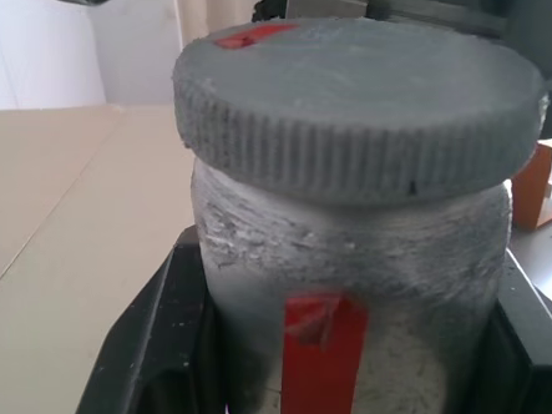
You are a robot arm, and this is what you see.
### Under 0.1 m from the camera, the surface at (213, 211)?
yes

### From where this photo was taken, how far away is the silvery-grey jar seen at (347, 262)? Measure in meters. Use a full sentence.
The range from the camera to the silvery-grey jar seen at (347, 262) is 0.056 m.

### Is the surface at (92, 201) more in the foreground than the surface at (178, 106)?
no

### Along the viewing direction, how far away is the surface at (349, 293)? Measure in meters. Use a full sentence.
Along the camera's viewing axis, the surface at (349, 293) is 0.057 m out.

